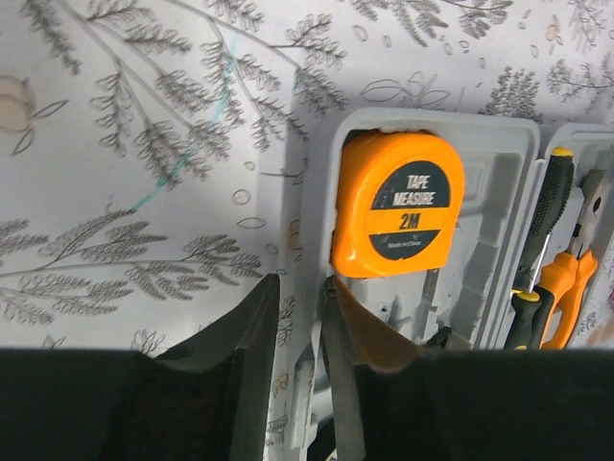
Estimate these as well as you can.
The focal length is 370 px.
Say whether the tape measure at (401,180) is left of the gripper. True or false?

False

how far till the fingertips are even with the orange-handled pliers at (566,278)
[centimetres] A rough figure will do. Use a full sentence.

The fingertips would draw even with the orange-handled pliers at (566,278) after a forward move of 5 cm.

The orange-handled pliers at (566,278): left or right of the hand? Use a full sentence.

Relative to my fingers, the orange-handled pliers at (566,278) are on my right.

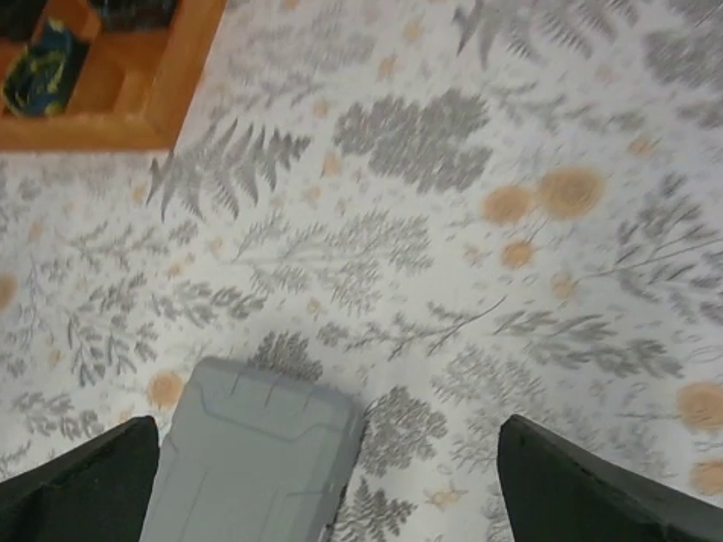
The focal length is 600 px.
Say whether the grey case at (259,448) is left of the gripper. True or false?

True

how far till the fingertips are even with the grey case at (259,448)
[centimetres] A rough figure will do. Use a full sentence.

The fingertips would draw even with the grey case at (259,448) after a forward move of 11 cm.

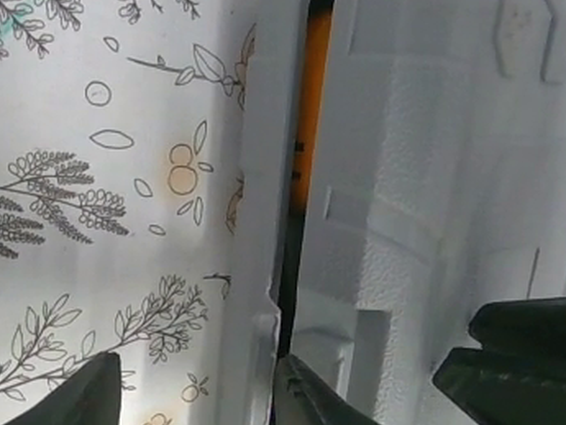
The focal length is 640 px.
Say whether the grey hinged plastic case at (478,92) is left of the gripper. True or false?

False

how far till the fingertips are even with the grey hinged plastic case at (478,92)
[centimetres] A rough figure will do. Use a full sentence.

The fingertips would draw even with the grey hinged plastic case at (478,92) after a forward move of 4 cm.

